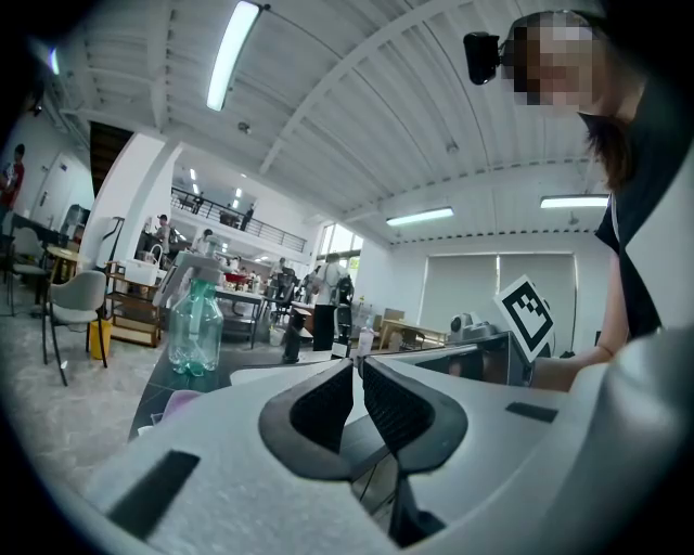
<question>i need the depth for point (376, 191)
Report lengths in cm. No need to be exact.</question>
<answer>266 cm</answer>
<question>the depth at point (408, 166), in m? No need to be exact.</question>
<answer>1.95 m</answer>
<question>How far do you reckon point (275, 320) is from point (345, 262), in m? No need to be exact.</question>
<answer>3.27 m</answer>
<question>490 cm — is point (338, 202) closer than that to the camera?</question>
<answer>yes</answer>
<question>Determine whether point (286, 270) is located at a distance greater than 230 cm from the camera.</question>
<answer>yes</answer>
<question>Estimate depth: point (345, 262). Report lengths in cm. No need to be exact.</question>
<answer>581 cm</answer>
